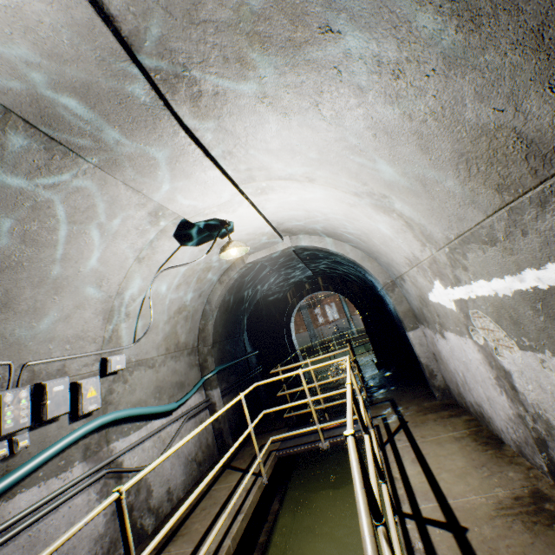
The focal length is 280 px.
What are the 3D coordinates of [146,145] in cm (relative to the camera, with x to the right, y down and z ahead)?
(-108, -109, 230)

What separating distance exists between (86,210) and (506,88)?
330cm

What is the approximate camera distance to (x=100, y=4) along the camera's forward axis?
146 cm

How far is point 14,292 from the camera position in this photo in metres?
2.65

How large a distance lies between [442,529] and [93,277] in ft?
14.2

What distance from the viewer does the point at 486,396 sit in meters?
3.23

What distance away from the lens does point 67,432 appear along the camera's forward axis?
3.14 m

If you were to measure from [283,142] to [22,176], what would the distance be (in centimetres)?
214

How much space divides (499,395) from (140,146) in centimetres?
414

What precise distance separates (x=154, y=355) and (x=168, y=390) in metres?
0.71

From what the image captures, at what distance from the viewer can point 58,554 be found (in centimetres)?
273

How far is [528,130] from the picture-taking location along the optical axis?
3.96 feet

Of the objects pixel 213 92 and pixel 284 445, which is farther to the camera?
pixel 284 445

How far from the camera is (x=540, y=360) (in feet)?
6.39

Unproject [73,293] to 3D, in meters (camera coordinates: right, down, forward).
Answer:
(-2.36, 0.19, 3.21)

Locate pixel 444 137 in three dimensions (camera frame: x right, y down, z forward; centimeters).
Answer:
(96, -80, 159)

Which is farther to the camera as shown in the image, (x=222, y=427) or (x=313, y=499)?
(x=222, y=427)

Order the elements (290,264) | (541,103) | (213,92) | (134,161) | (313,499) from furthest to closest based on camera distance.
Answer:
(290,264) > (313,499) > (134,161) > (213,92) > (541,103)

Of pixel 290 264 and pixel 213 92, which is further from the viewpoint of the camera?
pixel 290 264

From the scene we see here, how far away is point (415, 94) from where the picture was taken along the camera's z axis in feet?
4.90

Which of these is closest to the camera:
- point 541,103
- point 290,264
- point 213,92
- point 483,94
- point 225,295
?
point 541,103

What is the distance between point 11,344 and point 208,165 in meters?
2.62

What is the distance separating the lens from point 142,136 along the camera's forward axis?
2201 millimetres
